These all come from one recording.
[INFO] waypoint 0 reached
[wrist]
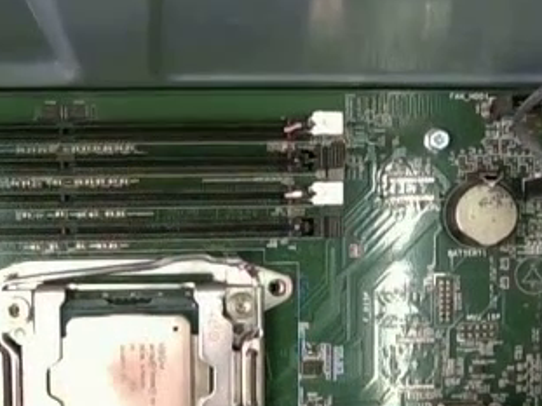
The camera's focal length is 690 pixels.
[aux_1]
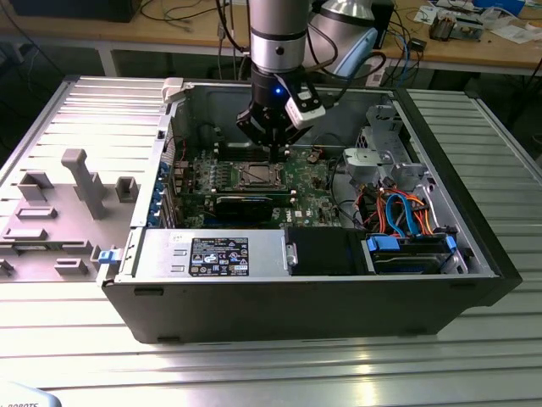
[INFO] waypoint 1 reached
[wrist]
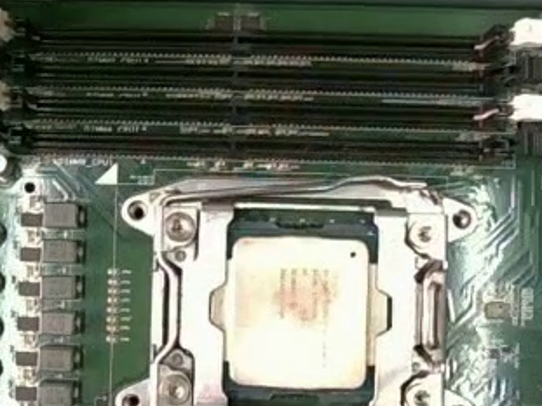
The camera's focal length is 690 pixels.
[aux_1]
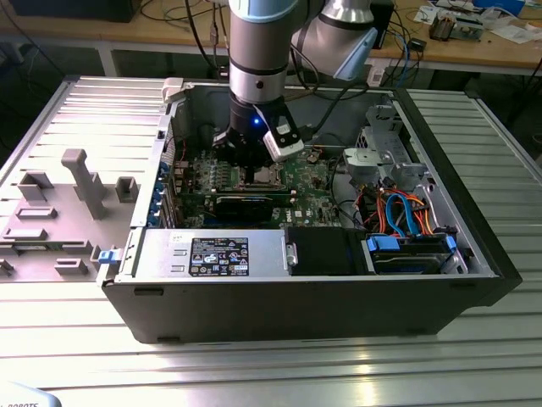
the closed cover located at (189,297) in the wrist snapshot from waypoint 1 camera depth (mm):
193
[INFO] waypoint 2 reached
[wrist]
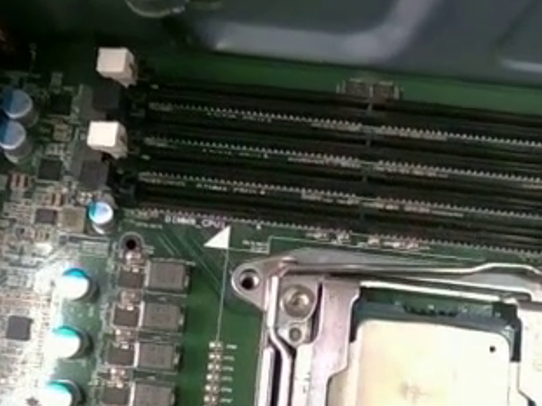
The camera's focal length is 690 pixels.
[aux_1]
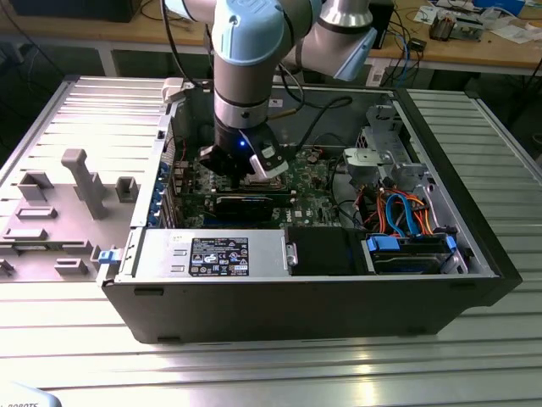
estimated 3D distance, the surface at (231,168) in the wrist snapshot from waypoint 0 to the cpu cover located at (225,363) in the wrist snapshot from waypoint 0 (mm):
61
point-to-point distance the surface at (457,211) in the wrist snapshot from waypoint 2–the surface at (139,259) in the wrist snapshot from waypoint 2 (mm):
85
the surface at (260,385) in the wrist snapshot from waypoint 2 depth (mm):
172
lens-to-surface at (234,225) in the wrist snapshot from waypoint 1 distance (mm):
200
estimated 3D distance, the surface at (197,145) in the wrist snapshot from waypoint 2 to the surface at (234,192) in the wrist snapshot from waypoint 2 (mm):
16
